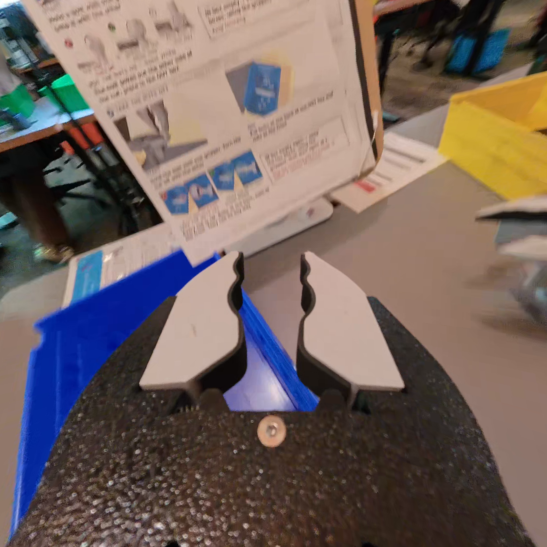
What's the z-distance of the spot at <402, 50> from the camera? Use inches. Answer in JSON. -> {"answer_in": 133}
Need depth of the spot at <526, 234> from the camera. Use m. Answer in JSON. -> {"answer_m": 0.25}
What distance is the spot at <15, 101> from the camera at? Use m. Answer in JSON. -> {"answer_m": 1.15}
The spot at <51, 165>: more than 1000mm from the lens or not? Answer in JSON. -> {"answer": true}
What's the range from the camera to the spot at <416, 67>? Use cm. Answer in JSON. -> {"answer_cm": 288}
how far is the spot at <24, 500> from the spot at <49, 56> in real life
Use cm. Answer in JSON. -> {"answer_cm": 266}
